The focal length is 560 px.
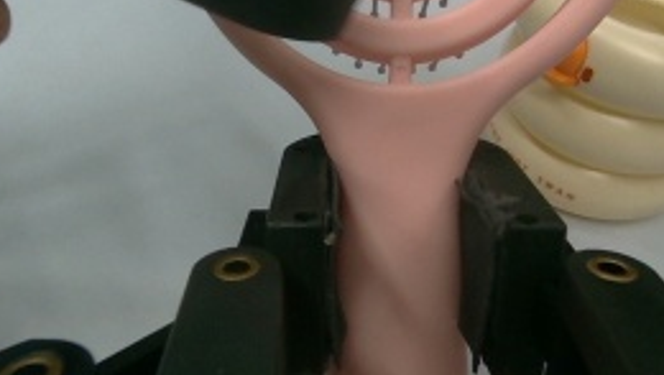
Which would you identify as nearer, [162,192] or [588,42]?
[588,42]

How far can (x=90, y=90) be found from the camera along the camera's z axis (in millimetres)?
315

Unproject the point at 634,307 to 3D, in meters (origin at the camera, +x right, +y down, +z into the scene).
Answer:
(0.035, 0.014, 0.064)

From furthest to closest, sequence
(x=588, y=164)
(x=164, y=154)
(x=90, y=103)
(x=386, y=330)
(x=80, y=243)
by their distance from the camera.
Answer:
(x=90, y=103)
(x=164, y=154)
(x=80, y=243)
(x=588, y=164)
(x=386, y=330)

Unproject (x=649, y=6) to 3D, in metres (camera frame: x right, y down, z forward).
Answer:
(0.149, -0.085, 0.253)

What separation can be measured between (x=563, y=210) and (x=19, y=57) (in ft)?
1.047

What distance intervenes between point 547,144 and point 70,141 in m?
0.235

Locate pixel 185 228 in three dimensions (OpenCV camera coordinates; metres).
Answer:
(-0.067, 0.018, 0.256)

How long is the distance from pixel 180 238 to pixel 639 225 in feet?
0.689

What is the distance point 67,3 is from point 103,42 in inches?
2.14

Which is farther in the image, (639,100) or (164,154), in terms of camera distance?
(164,154)

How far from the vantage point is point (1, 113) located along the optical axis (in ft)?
0.995

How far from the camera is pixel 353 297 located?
8.8 centimetres

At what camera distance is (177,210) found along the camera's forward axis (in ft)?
0.861

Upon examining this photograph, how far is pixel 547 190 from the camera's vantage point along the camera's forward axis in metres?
0.245

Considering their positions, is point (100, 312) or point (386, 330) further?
point (100, 312)

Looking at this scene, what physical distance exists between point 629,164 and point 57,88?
0.973ft

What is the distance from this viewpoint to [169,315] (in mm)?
230

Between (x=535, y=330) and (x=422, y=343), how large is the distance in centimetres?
1.7

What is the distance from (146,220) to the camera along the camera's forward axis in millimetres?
258

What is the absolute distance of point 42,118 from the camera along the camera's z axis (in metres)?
0.301

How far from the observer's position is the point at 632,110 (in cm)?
19.9

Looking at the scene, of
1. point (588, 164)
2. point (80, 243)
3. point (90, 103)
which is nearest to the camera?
point (588, 164)
